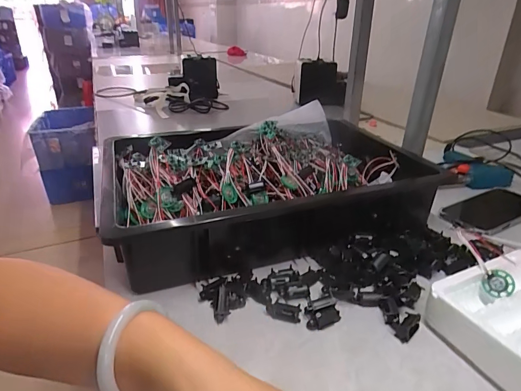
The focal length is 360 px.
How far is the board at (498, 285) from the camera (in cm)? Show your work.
Edges: (481, 283), (515, 283)
True size ≈ 3.4 cm
Size in pixels = 515 − 481 = 34 px
Distance from the camera = focal length × true size ÷ size in pixels = 360 × 3.4 ÷ 34 = 36.0 cm
